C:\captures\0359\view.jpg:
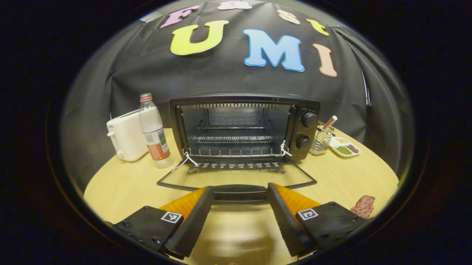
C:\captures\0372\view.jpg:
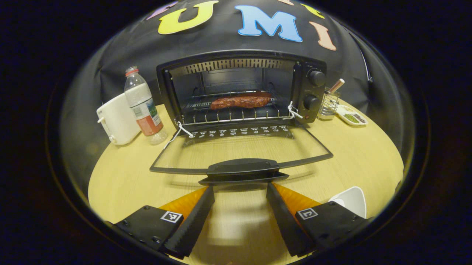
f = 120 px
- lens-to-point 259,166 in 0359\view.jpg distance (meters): 0.32
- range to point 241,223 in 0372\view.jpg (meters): 0.12
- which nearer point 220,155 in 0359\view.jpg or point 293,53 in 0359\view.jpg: point 220,155 in 0359\view.jpg
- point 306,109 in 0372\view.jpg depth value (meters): 0.24
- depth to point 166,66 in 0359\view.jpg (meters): 0.45
